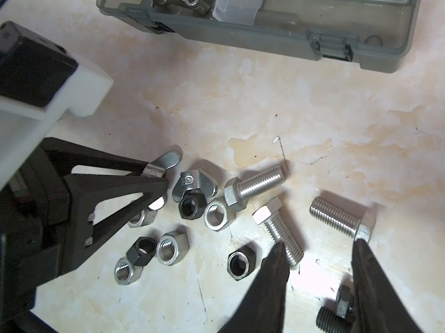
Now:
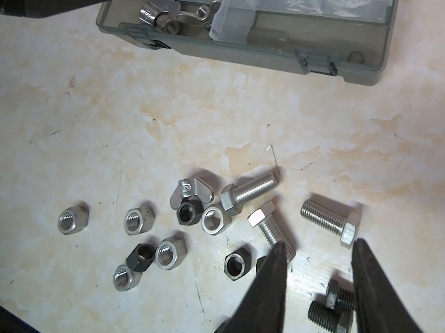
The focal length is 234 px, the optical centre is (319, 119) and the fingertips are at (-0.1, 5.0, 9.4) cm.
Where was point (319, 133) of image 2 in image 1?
[331, 124]
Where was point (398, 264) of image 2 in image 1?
[417, 271]
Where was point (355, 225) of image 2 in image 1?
[369, 227]
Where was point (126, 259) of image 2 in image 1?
[127, 252]
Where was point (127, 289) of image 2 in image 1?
[128, 283]
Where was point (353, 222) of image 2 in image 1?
[367, 224]
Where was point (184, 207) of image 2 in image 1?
[186, 200]
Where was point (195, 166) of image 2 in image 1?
[199, 157]
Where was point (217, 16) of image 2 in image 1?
out of view
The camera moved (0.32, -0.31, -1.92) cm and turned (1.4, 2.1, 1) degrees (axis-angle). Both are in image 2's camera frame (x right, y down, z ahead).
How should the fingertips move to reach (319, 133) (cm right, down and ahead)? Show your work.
Match in image 1: (331, 124)
Lens distortion: small
With the camera's turn undone = (331, 124) rotated by (-1.4, -2.1, -1) degrees = (323, 130)
Parallax in x = 323 - 319 = 4 px, too small to triangulate
Depth by eye ≈ 22.6 cm
Right of the camera = (x - centre x) · depth / focal length = (319 - 319) · 22.6 / 234 = 0.0 cm
Down from the camera = (y - centre y) · depth / focal length = (133 - 119) · 22.6 / 234 = 1.4 cm
From the fingertips = (right, down, depth) - fingertips = (0.0, 1.4, 22.6) - (-0.1, 5.0, 9.4) = (0.1, -3.6, 13.2) cm
Between the fingers? no
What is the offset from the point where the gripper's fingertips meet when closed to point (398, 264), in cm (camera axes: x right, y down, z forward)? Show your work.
Match in image 1: (417, 271)
Lens distortion: small
With the camera's turn undone = (417, 271) rotated by (-1.4, -2.1, -1) degrees = (411, 275)
Parallax in x = 411 - 398 = 13 px
Pixels from centre = 411 - 319 = 92 px
Depth = (focal length · move right - pixels from centre · move ahead) / parallax = (234 · 0.32 - 92 · (-1.92)) / 13 = (74.88 - (-176.64)) / 13 = 251.52 / 13 = 19.3 cm
Right of the camera ≈ 6.6 cm
Down from the camera ≈ 11.2 cm
From the fingertips = (right, down, depth) - fingertips = (6.6, 11.2, 19.3) - (-0.1, 5.0, 9.4) = (6.7, 6.2, 9.9) cm
Between the fingers? no
